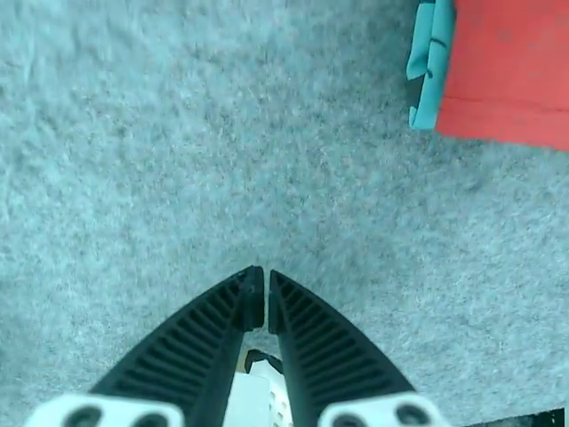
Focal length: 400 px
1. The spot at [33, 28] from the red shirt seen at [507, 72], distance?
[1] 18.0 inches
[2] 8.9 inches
[2]
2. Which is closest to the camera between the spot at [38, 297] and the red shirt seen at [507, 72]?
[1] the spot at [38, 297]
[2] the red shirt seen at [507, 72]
[2]
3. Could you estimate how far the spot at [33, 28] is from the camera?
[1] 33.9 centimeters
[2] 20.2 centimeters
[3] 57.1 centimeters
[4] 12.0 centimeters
[2]
